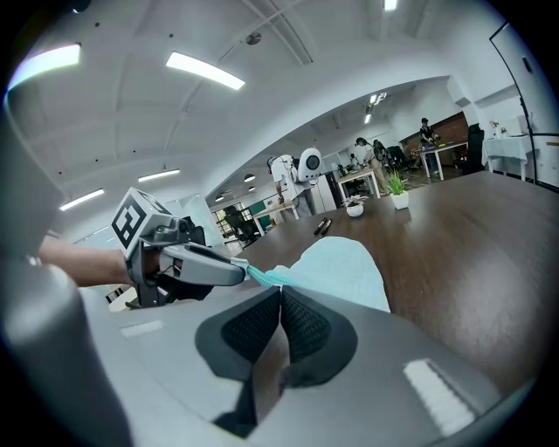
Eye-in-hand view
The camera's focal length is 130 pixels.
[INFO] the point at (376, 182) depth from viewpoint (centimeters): 221
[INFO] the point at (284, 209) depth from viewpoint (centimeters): 221
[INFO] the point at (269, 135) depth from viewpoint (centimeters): 276
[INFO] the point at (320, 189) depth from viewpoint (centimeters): 269
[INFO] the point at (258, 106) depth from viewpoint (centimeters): 253
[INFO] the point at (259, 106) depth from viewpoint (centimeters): 252
